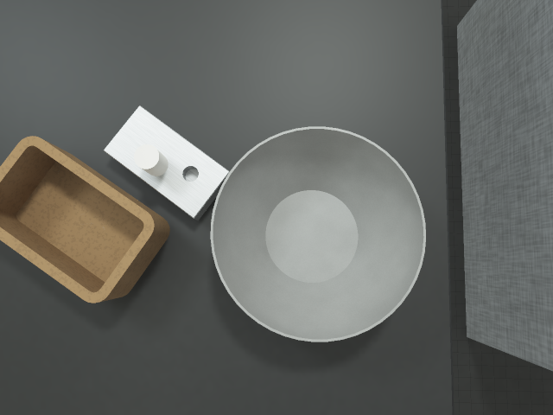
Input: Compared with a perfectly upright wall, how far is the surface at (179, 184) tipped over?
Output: 90°
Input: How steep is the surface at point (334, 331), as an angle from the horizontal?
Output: 72°
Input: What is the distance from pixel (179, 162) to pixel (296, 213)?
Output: 0.088 m
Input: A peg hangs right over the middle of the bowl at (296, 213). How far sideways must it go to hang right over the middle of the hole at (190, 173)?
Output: 0.092 m
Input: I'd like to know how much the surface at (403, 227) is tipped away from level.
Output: 62°
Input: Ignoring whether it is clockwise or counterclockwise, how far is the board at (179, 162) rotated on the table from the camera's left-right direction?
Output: 37°
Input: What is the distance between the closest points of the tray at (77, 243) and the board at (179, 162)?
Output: 0.013 m
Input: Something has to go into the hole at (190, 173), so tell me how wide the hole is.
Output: 0.011 m
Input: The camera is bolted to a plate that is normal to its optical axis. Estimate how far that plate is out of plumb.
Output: 83°
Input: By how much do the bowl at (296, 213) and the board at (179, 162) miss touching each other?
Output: 0.021 m
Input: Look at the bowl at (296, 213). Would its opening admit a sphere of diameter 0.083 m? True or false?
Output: true
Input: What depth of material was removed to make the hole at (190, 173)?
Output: 0.010 m
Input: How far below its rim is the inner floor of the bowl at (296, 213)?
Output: 0.048 m
